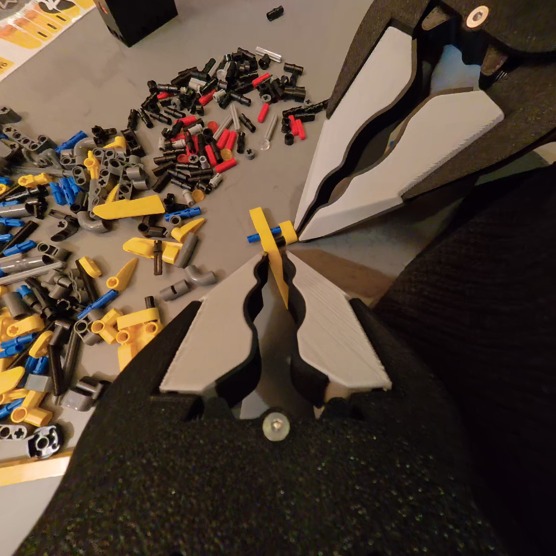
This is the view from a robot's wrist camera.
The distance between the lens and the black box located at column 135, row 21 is 18.9 centimeters.
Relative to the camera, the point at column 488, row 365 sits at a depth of 8.8 centimeters.
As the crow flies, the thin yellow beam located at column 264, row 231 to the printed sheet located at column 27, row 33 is 27.4 centimeters.
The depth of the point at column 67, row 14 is 20.4 centimeters.
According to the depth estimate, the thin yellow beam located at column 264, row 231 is 15.3 centimeters from the camera.
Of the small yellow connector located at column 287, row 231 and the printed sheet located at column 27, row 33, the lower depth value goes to the small yellow connector.
